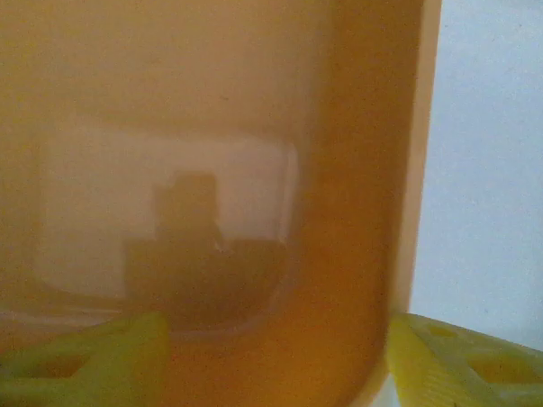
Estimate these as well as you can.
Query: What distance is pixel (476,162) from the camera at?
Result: Around 17.8 cm.
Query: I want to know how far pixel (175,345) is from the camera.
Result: 13.6 cm or so.
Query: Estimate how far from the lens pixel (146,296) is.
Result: Its depth is about 13.7 cm.
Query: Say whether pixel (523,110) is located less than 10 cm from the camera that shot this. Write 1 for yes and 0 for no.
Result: 0
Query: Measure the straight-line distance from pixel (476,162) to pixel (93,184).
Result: Roughly 17.9 cm in a straight line.
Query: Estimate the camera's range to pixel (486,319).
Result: 18.0 cm.
